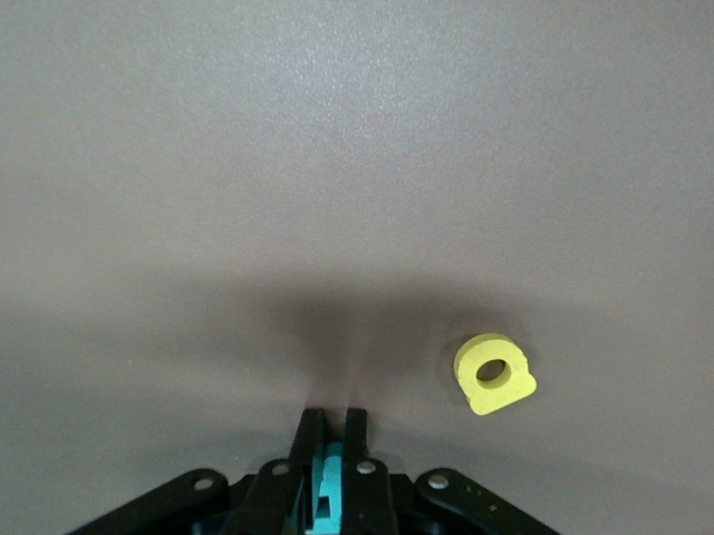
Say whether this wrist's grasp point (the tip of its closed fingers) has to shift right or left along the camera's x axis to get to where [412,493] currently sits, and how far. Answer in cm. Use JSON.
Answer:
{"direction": "right", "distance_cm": 2.4}

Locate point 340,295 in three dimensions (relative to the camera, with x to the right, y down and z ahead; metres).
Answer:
(-0.007, 0.008, 0.148)

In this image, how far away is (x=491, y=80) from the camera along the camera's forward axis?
5.34 inches

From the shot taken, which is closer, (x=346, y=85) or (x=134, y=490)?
(x=346, y=85)

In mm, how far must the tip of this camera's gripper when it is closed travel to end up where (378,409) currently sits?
23

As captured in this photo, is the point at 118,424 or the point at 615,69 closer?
the point at 615,69

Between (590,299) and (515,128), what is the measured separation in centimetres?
6.4

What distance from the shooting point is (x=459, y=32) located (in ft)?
0.437

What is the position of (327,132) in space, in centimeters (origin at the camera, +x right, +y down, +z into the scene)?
(-1.1, -4.5, 13.8)

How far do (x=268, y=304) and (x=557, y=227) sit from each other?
0.101 meters

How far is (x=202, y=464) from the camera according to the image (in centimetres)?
15.9

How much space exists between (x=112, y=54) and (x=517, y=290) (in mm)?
151

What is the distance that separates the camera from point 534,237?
0.144m

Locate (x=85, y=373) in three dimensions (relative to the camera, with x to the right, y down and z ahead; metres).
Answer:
(-0.098, 0.036, 0.152)

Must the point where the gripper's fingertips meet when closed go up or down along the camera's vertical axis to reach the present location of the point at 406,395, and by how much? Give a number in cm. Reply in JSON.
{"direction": "up", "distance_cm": 1.8}

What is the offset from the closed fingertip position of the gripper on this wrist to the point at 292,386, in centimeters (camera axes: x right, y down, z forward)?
(-1.4, -2.2, -1.1)

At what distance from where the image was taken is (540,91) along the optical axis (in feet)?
0.447

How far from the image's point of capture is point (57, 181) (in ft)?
0.460

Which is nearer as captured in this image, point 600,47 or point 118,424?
point 600,47

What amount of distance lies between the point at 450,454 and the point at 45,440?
0.486ft

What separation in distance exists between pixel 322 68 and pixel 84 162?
8.3 centimetres

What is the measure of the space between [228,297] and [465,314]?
82mm

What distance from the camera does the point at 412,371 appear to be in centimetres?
15.2

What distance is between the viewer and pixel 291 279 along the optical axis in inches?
5.77

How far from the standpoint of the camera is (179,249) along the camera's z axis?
144 mm
